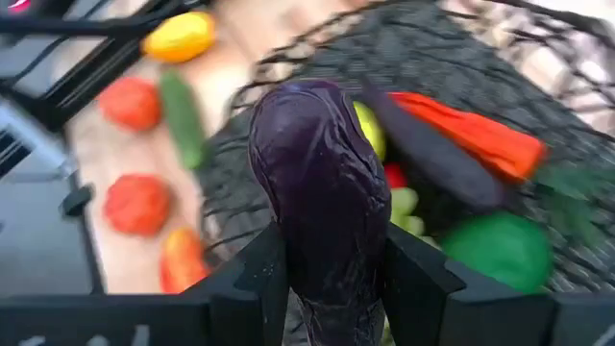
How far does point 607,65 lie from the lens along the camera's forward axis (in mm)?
292

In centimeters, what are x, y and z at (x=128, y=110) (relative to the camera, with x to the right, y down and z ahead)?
(-24.0, -8.8, 41.9)

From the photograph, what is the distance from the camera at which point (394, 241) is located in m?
0.09

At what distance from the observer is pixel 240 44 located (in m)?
0.45

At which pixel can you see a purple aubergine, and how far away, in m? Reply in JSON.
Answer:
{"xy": [322, 183], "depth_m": 0.084}

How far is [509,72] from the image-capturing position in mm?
317

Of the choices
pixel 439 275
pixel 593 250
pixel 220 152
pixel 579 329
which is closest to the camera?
pixel 579 329

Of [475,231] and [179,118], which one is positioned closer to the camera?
[475,231]

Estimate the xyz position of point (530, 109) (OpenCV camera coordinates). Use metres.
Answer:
(0.218, -0.064, 0.299)

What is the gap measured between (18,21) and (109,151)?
0.20 metres

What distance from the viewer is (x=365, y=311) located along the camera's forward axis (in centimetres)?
10.3

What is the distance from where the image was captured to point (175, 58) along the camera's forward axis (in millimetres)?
451

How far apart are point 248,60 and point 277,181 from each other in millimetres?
392

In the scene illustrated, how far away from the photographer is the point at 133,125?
1.421ft

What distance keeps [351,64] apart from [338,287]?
333 millimetres

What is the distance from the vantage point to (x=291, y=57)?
413mm

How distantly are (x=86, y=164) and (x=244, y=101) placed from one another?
29.4 centimetres

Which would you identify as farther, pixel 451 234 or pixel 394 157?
pixel 394 157
